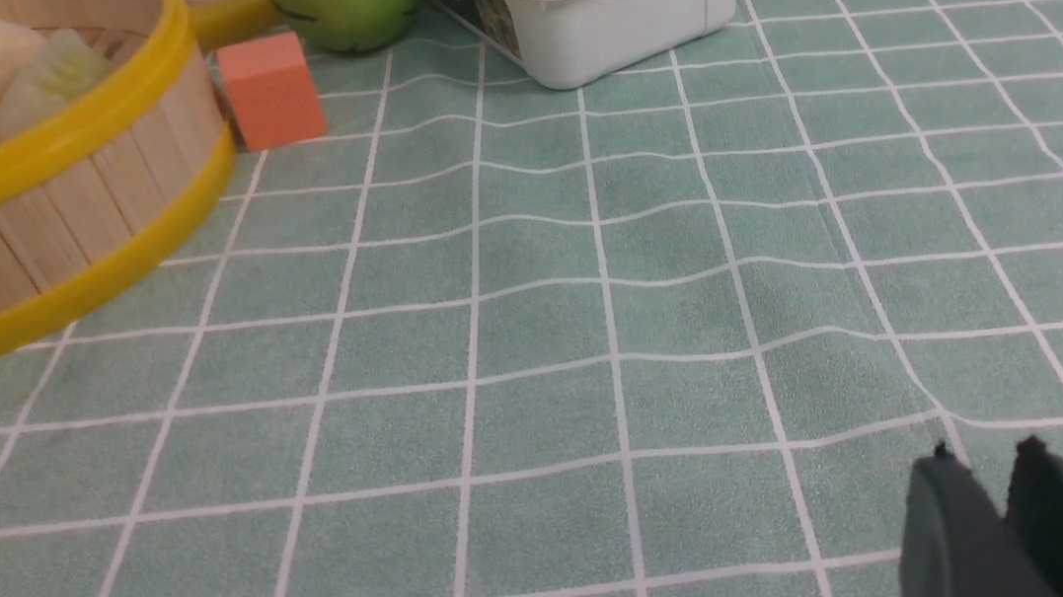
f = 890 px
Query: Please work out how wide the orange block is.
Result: Approximately 36 millimeters.
